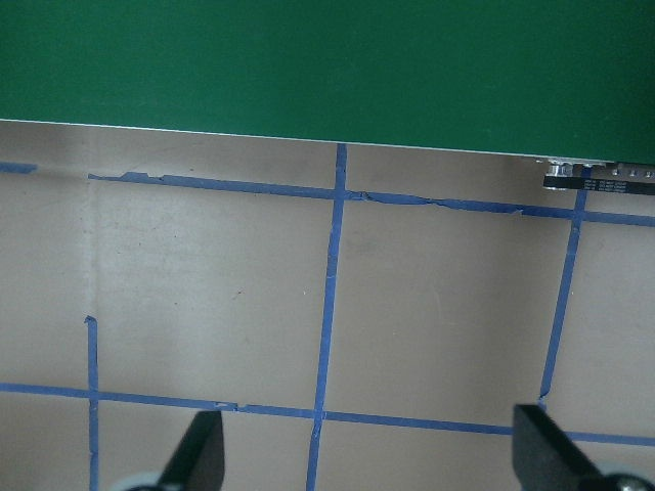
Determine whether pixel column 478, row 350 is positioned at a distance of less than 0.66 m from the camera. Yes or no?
yes
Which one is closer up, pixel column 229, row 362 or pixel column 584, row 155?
pixel column 584, row 155
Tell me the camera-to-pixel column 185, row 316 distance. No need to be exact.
0.50 m
